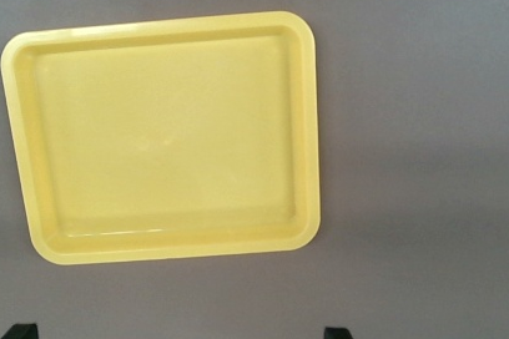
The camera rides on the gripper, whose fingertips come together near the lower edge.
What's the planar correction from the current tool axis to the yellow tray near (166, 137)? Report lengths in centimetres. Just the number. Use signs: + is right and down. [-4.5, -4.3]
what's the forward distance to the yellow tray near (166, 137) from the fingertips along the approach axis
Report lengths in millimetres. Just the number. 398
